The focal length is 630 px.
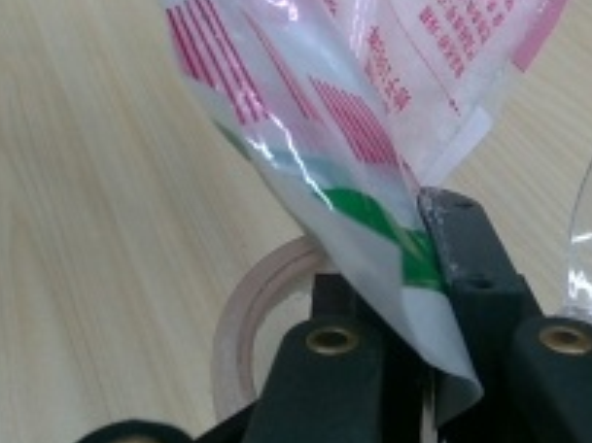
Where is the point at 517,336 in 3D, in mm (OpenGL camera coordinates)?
(26, -14, -73)

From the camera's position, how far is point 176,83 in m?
0.36

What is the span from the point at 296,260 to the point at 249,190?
141mm

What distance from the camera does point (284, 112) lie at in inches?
3.19

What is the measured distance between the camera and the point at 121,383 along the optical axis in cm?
24.8

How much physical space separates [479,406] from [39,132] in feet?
0.98

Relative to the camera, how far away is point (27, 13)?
0.39m

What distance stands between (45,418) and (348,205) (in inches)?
7.91

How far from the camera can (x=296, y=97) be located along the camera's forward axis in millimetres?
83

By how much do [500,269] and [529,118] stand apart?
0.950 feet

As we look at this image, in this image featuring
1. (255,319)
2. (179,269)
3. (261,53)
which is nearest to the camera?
(261,53)

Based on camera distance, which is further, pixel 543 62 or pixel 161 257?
pixel 543 62

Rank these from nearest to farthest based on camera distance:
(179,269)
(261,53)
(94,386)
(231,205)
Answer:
(261,53) → (94,386) → (179,269) → (231,205)

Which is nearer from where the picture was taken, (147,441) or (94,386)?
(147,441)

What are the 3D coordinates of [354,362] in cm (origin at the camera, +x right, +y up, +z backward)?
(0.7, -1.6, -7.2)

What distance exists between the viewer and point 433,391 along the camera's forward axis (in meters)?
0.08

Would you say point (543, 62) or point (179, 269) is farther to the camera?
point (543, 62)

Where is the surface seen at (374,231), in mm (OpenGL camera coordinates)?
(10, -1, -80)

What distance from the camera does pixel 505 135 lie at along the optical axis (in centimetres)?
33.6

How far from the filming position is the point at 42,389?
24.7 cm

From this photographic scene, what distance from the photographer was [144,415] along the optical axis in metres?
0.24

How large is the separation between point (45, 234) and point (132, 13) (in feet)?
0.55
